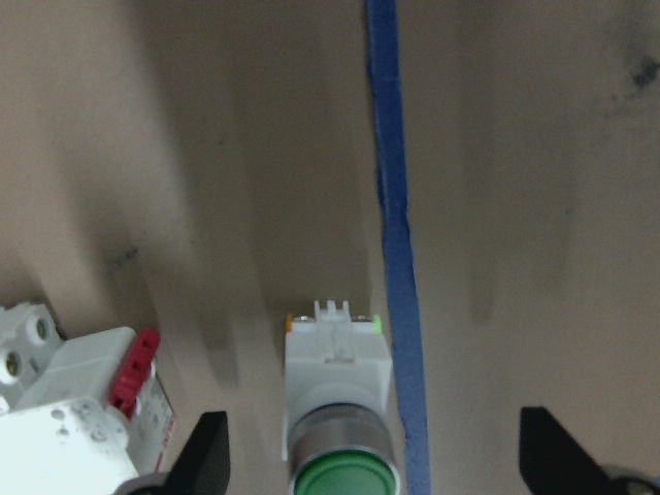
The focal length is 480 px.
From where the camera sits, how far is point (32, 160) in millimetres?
135

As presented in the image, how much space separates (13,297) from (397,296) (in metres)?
0.124

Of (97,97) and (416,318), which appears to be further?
(416,318)

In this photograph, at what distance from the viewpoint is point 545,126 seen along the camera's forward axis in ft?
0.476

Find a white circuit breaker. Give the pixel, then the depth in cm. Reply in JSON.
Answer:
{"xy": [77, 407], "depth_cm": 12.7}

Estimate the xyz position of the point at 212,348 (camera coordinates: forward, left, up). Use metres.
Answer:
(0.164, 0.042, -0.036)

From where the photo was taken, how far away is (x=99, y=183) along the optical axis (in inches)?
5.47

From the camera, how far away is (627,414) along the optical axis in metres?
0.195

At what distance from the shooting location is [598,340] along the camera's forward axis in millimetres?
179

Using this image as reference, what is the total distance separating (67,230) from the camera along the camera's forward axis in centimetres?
14.3

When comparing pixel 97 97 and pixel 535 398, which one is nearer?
pixel 97 97

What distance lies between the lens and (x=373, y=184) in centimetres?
14.7

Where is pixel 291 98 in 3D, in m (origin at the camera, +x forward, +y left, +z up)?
(0.135, 0.013, 0.041)

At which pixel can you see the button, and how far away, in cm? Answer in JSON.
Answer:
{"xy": [339, 407], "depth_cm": 12.0}

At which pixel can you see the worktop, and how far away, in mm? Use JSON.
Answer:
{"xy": [207, 155], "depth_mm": 139}

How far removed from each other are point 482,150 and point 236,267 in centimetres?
8.5

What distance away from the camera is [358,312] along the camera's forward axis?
0.164 meters

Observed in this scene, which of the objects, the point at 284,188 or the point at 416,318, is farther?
the point at 416,318

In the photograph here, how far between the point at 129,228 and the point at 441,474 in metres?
0.156

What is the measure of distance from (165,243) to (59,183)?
34 mm
